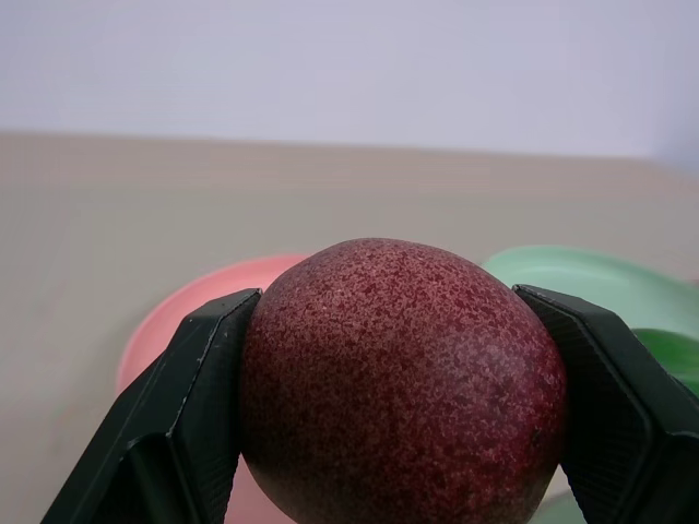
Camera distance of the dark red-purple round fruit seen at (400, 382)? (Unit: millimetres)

approx. 64 mm

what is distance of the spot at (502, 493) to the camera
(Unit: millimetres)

approx. 62 mm

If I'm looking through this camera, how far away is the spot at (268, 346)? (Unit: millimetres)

approx. 75 mm

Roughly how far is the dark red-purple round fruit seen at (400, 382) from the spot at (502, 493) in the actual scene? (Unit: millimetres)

approx. 22 mm

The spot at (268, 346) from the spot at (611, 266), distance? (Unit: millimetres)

approx. 379 mm

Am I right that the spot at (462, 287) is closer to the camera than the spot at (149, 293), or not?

yes

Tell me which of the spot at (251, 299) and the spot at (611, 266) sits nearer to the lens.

the spot at (251, 299)

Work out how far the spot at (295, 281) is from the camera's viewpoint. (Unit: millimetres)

approx. 83 mm

